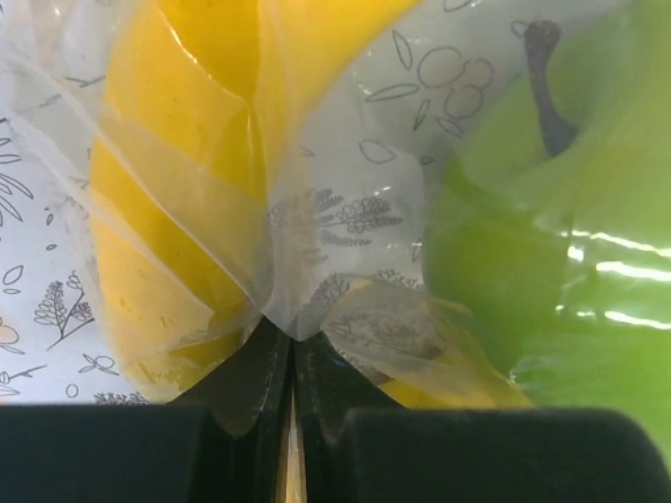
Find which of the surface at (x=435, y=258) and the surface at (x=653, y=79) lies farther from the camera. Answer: surface at (x=435, y=258)
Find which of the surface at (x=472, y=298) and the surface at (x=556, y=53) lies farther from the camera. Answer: surface at (x=472, y=298)
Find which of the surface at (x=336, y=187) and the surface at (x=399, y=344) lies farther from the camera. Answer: surface at (x=399, y=344)
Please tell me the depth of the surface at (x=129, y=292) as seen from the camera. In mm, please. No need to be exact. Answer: 139
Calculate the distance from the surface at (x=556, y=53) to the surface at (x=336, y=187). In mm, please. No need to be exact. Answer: 55
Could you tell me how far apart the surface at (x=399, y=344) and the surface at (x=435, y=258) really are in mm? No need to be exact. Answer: 34
